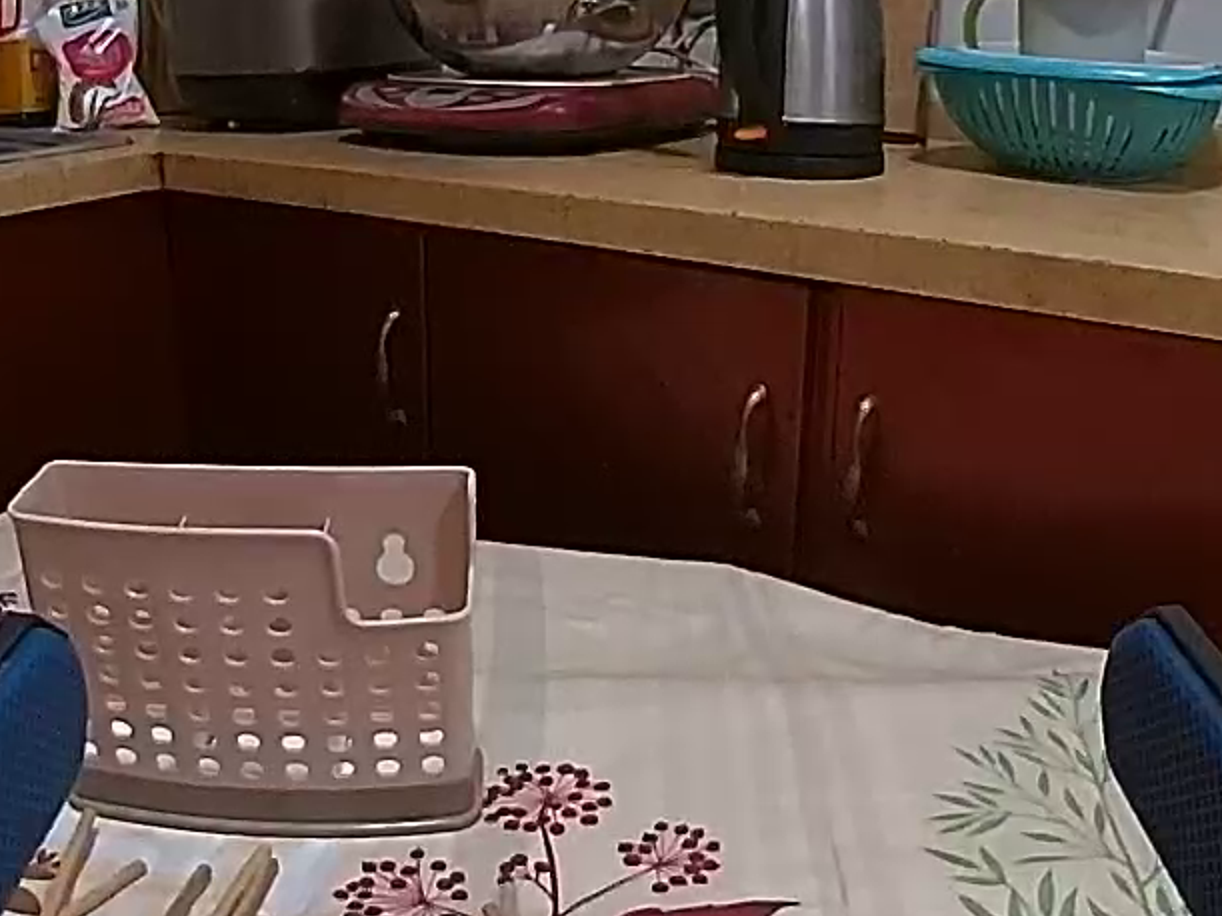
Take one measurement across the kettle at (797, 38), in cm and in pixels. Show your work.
Physical span ≈ 14.1 cm
Edges: (718, 38), (882, 39)
Span in pixels = √((882 - 718)² + (39 - 38)²) = 164 px
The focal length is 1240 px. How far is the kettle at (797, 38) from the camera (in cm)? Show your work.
Distance from the camera = focal length × physical span / span in pixels = 1240 × 14.1 / 164 = 106.6 cm
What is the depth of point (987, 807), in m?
0.50
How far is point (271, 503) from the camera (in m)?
0.50
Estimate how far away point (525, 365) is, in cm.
99.0
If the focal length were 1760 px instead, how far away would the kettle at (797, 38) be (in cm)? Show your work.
Distance from the camera = focal length × physical span / span in pixels = 1760 × 14.1 / 164 = 151.3 cm
